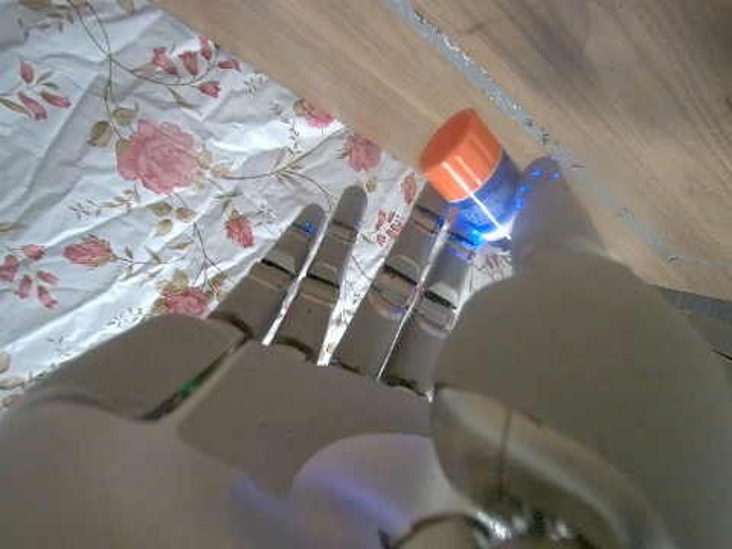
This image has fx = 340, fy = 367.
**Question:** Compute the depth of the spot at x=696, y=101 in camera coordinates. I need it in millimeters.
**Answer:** Close to 218 mm.

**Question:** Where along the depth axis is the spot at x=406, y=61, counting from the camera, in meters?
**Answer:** Its depth is about 0.301 m.

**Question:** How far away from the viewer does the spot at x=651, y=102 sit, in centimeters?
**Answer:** I'd say 23.4 cm.

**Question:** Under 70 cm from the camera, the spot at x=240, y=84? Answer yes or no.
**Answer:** yes

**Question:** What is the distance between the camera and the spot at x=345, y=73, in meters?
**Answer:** About 0.361 m from the camera.

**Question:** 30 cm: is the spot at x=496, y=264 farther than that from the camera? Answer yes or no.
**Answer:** yes

